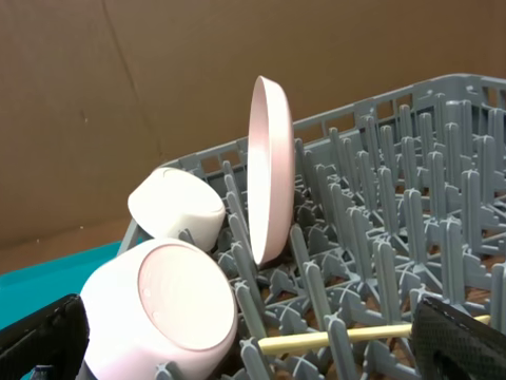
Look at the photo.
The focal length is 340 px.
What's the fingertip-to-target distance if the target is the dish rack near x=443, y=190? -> 33.7 cm.
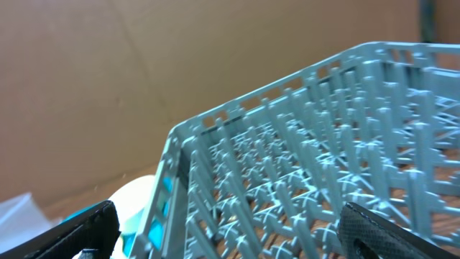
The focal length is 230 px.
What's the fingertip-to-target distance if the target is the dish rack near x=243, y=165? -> 36.9 cm.
